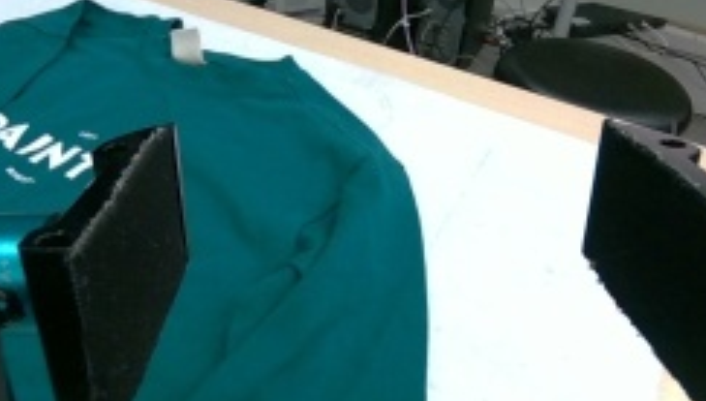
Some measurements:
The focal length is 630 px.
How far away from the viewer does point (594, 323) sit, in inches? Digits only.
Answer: 12.3
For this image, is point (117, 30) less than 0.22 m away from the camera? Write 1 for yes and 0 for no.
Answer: 0
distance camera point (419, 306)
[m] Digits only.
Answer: 0.304
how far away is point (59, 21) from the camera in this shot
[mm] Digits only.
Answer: 474
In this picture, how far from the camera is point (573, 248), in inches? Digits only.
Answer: 13.9
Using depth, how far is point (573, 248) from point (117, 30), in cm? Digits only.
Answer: 37.0
